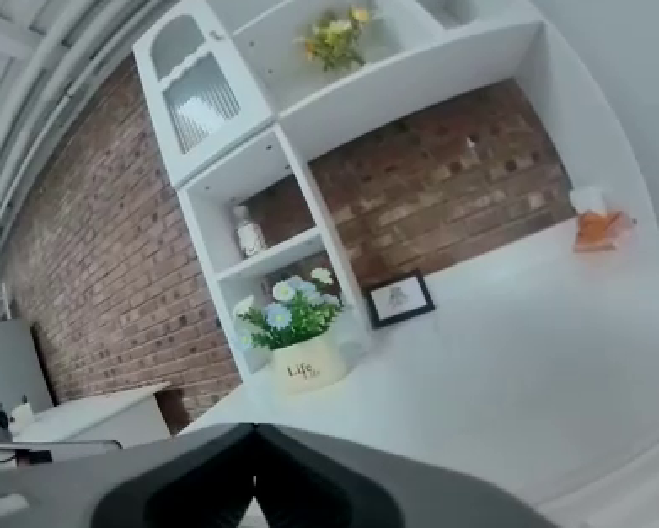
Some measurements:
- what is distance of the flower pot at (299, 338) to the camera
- Roughly 15.2 inches
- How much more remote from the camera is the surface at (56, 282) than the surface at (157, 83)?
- Roughly 19.9 inches
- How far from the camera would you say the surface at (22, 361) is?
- Roughly 36.6 inches
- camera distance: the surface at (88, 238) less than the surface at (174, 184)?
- No
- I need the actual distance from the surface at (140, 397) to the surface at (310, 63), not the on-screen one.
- Roughly 51.3 inches
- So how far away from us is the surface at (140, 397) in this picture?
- Roughly 28.4 inches
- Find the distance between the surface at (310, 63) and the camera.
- Roughly 26.5 inches
